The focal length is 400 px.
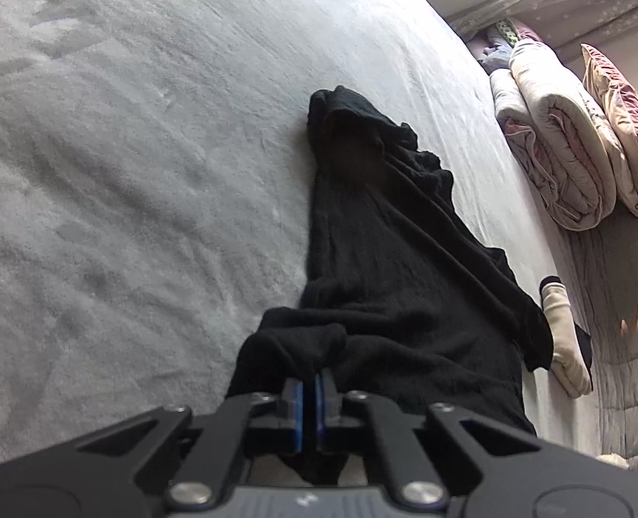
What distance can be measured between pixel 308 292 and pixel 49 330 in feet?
0.471

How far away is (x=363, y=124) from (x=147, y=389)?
24.6 cm

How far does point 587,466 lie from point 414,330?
0.236 meters

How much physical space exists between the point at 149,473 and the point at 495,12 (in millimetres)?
2525

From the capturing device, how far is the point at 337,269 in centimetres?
25.2

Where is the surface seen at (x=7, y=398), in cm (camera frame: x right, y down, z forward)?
(-11.2, 4.8, 10.3)

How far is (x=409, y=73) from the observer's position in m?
0.572

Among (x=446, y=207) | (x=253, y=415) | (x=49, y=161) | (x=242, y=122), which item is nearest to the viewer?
(x=253, y=415)

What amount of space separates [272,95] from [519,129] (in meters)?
0.979

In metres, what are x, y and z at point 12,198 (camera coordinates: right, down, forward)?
(-0.128, -0.028, 0.128)

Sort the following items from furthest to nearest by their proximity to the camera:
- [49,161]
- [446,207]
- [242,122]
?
[446,207] > [242,122] > [49,161]

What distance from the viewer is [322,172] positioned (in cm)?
28.3

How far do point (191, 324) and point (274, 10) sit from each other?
0.332m

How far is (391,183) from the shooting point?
1.145ft

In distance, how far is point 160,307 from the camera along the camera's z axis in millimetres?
164

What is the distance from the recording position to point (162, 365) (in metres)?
0.155

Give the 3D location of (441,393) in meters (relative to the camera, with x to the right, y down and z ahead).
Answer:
(0.094, 0.101, 0.279)

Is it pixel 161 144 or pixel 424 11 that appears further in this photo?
pixel 424 11

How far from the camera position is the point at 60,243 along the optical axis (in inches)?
5.50

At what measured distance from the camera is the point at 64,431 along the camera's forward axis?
11.4cm

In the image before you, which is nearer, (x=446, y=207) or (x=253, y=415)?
(x=253, y=415)

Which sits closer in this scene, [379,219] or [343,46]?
[379,219]

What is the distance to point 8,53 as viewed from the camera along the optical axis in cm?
13.7
